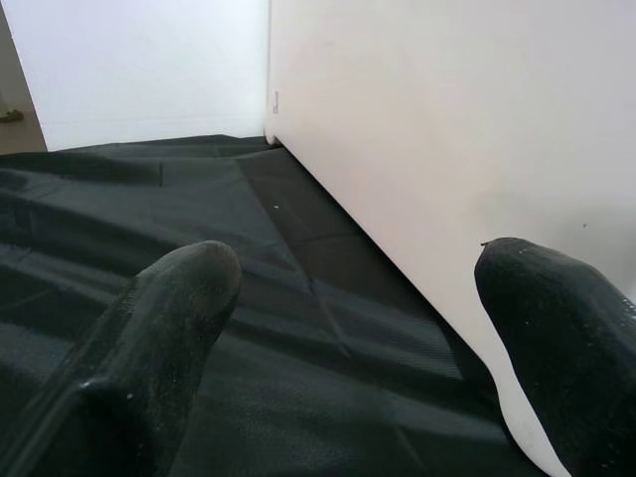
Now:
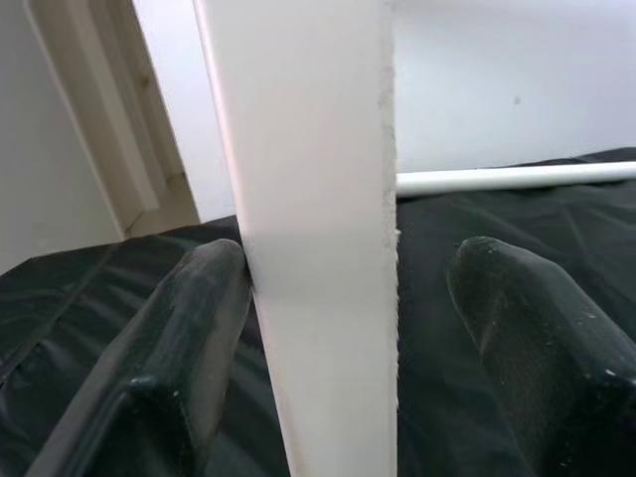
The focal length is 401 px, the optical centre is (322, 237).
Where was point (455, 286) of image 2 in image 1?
on the gripper
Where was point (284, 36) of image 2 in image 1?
out of view
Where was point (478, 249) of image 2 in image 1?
on the gripper
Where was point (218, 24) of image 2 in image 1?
out of view
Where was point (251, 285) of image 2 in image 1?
on the gripper
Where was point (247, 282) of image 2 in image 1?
on the gripper
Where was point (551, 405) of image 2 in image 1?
on the gripper
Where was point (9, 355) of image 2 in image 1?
out of view
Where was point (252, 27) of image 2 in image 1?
out of view
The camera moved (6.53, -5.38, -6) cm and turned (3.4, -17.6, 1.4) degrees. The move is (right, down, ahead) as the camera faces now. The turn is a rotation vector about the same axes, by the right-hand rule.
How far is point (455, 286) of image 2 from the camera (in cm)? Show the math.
Match in image 1: it moves with the camera, so can't triangulate
Depth by eye: about 9.4 cm
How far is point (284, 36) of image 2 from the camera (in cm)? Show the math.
Match in image 1: out of view, so can't triangulate
Depth by eye: about 7.1 cm
